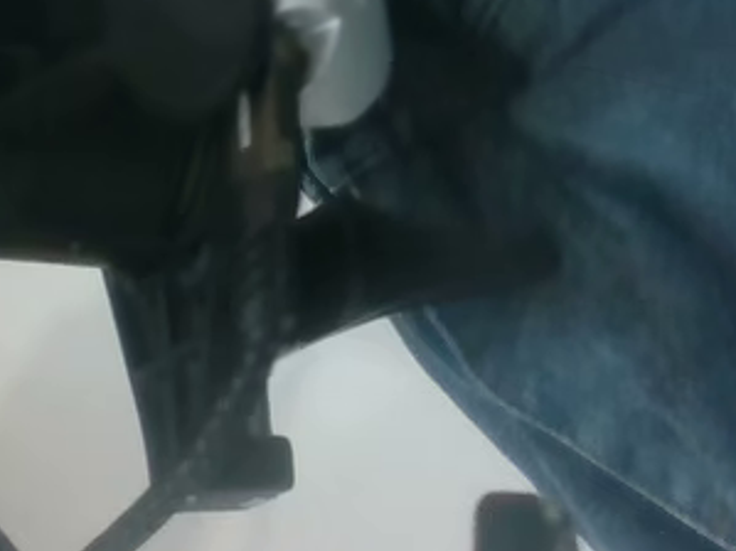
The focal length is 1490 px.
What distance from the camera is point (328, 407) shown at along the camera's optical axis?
409mm

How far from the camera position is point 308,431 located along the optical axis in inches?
16.39

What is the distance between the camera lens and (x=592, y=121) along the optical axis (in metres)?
0.310

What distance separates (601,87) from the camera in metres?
0.309

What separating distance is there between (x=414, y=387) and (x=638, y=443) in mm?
96

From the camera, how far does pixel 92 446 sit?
504 millimetres

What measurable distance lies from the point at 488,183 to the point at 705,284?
0.183 feet

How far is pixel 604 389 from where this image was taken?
30.0cm

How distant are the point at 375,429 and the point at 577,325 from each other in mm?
104

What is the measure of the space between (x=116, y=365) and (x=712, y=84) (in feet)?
0.842

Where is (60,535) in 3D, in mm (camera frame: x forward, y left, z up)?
(520, 105, -89)

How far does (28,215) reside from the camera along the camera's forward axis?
234 millimetres

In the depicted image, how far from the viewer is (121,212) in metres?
0.237

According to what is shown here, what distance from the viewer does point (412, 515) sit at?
386 mm

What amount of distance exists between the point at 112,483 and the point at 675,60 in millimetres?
269

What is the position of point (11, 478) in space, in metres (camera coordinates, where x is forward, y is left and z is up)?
(0.546, 0.128, -0.073)

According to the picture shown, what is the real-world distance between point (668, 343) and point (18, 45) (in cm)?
13.7

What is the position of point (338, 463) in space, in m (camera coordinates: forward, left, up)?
(0.407, 0.008, -0.051)
